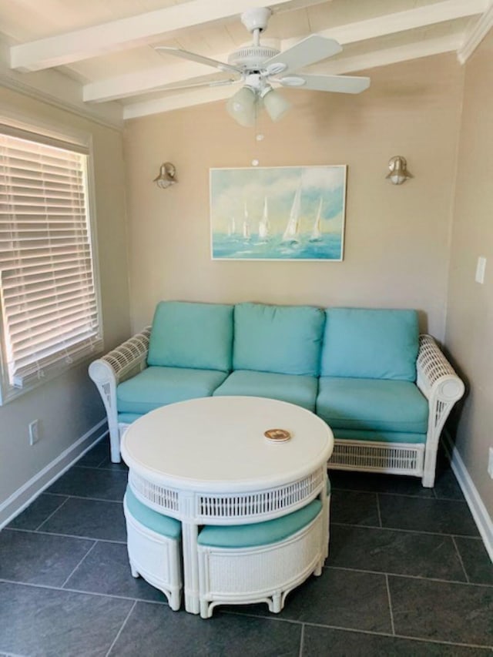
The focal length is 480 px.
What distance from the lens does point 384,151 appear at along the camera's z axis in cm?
334

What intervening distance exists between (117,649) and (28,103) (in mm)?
2613

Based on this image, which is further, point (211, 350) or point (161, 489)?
point (211, 350)

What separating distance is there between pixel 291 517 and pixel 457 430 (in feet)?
5.38

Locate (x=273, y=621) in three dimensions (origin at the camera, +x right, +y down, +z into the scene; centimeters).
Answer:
(10, 115, 187)

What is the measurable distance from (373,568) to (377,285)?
6.54 feet

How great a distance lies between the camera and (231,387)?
3.03 m

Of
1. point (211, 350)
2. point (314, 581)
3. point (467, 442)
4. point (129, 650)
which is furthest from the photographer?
point (211, 350)

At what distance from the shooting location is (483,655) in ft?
5.59

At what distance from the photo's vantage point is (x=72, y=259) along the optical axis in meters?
3.03

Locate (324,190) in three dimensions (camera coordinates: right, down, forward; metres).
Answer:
(0.56, -0.99, 3.43)

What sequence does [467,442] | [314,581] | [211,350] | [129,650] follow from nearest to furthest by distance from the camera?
[129,650] < [314,581] < [467,442] < [211,350]

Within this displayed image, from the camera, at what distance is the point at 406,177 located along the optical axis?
10.8 feet

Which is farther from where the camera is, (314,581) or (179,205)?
(179,205)

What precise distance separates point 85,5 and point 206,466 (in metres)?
2.06

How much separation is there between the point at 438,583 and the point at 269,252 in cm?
236

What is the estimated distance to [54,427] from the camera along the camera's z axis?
2.93 meters

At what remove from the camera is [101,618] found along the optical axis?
1.88 m

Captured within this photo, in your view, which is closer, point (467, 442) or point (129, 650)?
point (129, 650)

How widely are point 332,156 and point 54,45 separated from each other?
1.89 m

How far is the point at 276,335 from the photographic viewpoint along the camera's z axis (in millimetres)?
3330

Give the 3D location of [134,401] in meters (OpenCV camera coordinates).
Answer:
(-0.70, 0.46, 2.99)

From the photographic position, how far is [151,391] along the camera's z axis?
9.84 feet
